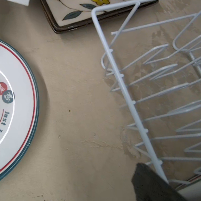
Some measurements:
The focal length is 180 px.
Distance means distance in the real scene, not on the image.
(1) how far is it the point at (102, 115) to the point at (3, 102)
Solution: 15.5 centimetres.
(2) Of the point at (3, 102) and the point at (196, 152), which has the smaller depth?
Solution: The point at (3, 102).
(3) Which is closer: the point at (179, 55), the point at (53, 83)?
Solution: The point at (53, 83).
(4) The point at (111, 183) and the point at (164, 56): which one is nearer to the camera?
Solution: The point at (111, 183).
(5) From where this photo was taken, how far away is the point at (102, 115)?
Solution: 29.8 centimetres.
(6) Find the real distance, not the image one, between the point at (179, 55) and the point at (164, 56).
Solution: 3.2 centimetres.
